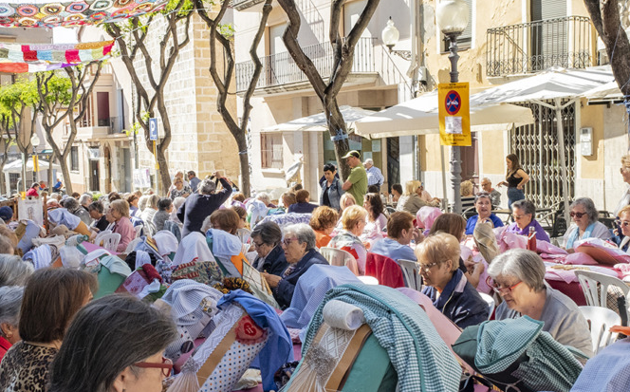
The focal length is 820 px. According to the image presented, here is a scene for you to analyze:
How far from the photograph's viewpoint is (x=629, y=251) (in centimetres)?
656

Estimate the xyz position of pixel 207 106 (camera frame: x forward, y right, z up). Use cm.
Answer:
(3400, -440, 364)

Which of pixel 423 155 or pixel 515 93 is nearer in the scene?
pixel 515 93

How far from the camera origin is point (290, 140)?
28158mm

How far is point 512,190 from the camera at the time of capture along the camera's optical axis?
11.8 m

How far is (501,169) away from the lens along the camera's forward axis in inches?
769

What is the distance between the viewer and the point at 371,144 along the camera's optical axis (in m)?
24.4

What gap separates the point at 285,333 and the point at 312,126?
14358 millimetres

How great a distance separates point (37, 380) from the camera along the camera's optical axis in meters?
3.07

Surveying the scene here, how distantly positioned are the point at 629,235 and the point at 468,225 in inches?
104

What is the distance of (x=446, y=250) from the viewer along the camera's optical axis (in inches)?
172

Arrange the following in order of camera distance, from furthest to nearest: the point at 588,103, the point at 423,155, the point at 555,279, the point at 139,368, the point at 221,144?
the point at 221,144
the point at 423,155
the point at 588,103
the point at 555,279
the point at 139,368

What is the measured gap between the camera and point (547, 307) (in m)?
3.78

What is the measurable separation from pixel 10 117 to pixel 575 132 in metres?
41.7

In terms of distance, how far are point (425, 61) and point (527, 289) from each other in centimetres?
1796

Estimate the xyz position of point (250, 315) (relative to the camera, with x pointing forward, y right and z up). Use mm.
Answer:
(3227, -255, -471)

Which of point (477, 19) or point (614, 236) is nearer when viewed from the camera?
point (614, 236)

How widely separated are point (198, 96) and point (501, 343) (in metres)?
31.8

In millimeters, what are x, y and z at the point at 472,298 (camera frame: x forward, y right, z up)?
(4408, 851, -555)

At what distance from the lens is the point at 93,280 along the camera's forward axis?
11.1ft

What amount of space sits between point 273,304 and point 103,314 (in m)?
2.85

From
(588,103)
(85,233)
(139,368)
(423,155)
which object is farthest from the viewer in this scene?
(423,155)

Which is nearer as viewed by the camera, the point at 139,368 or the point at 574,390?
the point at 139,368
